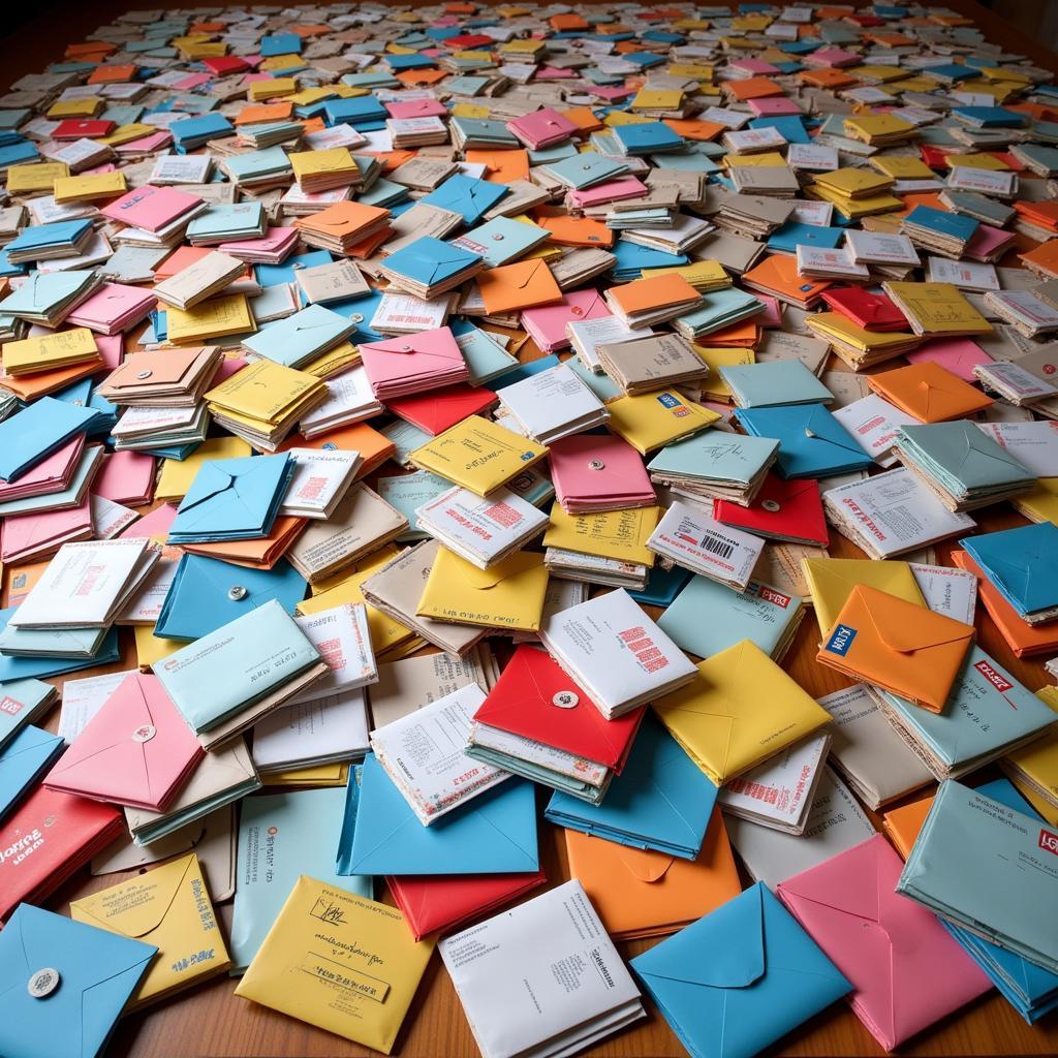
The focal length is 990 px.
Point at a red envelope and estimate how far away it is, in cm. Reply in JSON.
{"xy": [550, 718], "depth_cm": 83.2}
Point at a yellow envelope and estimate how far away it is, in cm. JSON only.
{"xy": [339, 964], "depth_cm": 73.9}
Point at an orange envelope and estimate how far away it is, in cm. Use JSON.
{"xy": [652, 882], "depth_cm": 78.4}
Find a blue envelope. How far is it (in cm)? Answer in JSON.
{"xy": [438, 842], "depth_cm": 79.0}
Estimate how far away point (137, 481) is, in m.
1.124
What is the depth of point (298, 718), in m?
0.875
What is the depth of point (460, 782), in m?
0.814
